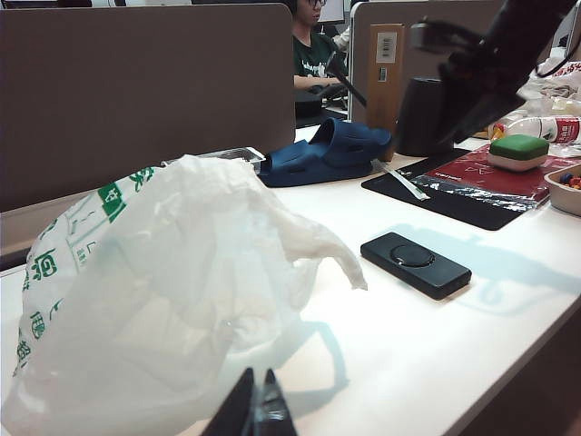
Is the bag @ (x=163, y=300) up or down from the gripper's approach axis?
For pointing at the bag @ (x=163, y=300), the required vertical shift in the end effector's frame is down.

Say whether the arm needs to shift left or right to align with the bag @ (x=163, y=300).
Horizontally, the bag @ (x=163, y=300) is offset from the gripper to the left.

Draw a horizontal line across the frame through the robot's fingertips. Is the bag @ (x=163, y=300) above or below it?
In the frame, the bag @ (x=163, y=300) is above the robot's fingertips.

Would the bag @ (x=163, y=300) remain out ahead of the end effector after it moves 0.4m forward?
No.

